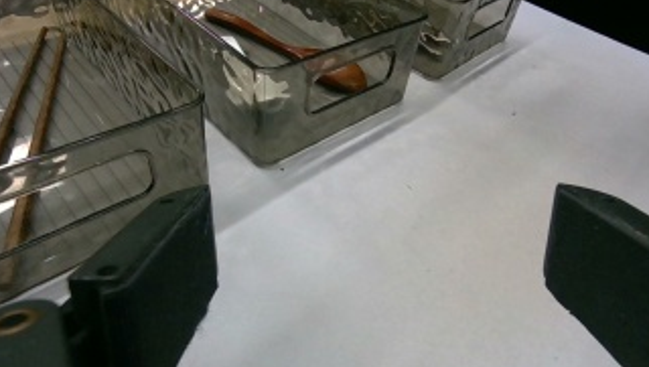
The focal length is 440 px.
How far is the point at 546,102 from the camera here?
398 mm

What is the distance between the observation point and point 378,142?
1.093ft

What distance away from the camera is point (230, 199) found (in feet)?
0.917

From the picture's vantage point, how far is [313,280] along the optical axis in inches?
9.63

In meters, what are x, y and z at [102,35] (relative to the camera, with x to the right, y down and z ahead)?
(-0.151, -0.101, 0.305)

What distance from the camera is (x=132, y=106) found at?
1.058 feet

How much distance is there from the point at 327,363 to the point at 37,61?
326 mm

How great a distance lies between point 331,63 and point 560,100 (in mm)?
255

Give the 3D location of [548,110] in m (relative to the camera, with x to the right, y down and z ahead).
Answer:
(0.205, -0.067, 0.389)

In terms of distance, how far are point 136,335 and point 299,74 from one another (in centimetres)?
21.3

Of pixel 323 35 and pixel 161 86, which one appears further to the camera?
pixel 323 35

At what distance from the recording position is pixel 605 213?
7.1cm

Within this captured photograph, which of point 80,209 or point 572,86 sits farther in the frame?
point 572,86

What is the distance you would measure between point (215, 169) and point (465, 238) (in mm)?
169

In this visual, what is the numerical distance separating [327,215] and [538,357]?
0.141 meters

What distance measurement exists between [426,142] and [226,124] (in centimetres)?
15.1

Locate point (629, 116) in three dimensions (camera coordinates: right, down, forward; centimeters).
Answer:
(28.7, -6.3, 39.6)

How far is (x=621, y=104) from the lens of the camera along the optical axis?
41.0 cm

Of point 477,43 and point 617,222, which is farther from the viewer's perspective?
point 477,43

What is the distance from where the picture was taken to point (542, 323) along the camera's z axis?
238 mm

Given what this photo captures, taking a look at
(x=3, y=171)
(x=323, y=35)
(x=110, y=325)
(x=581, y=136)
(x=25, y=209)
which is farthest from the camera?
(x=323, y=35)

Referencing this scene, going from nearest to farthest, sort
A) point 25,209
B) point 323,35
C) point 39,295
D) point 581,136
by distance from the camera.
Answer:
point 39,295 < point 25,209 < point 581,136 < point 323,35

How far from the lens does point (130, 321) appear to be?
67mm
